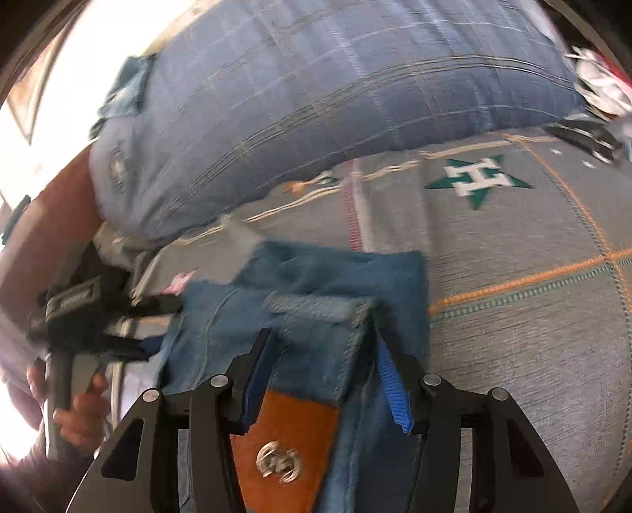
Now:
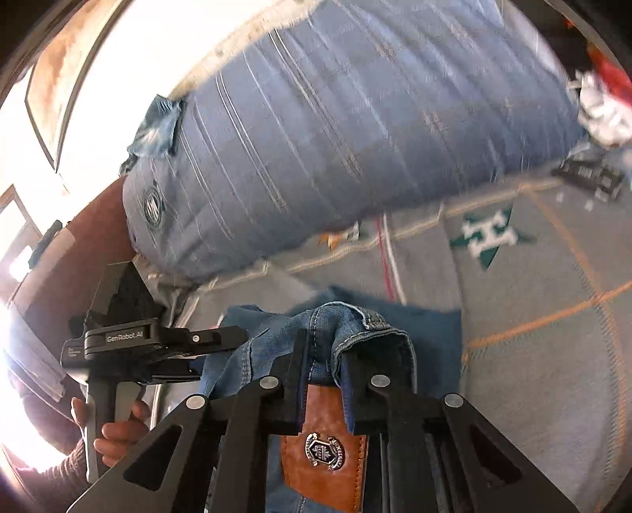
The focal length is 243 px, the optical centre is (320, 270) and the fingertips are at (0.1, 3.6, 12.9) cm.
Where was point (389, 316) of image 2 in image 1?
[349, 271]
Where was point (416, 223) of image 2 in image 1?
[391, 165]
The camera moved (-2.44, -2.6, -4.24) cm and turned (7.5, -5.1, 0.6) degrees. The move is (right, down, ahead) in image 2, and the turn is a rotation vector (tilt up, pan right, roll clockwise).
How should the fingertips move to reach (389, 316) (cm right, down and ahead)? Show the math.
Match in image 1: (349, 271)
Lens distortion: too large to triangulate
Depth by eye ≈ 19.8 cm
Right of the camera ≈ 5.9 cm
Down from the camera ≈ 3.9 cm
From the fingertips = (right, down, depth) − fingertips = (5.9, 3.9, 19.8) − (0.1, 3.6, 12.9) = (5.8, 0.3, 6.9) cm
Would the fingertips close on that exact spot? no
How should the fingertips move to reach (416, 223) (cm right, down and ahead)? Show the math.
Match in image 1: (391, 165)
Lens distortion: too large to triangulate
Depth by eye ≈ 30.6 cm
Right of the camera ≈ 13.1 cm
Down from the camera ≈ -6.3 cm
From the fingertips = (right, down, depth) − fingertips = (13.1, -6.3, 30.6) − (0.1, 3.6, 12.9) = (13.0, -9.9, 17.7) cm
Would the fingertips close on that exact spot? no
